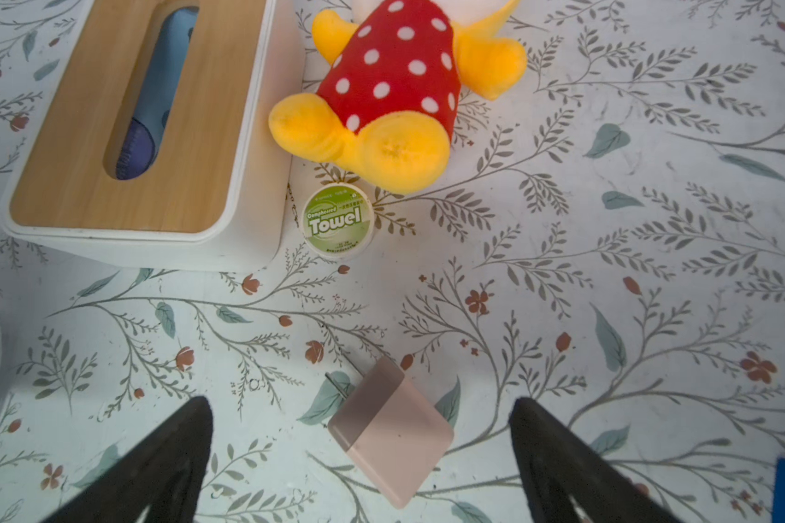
Q1. Verify: width of the round green label > 1 inch?
A1. Yes

Q2. Is it the pale pink plug adapter or the round green label that's farther from the camera?
A2. The round green label

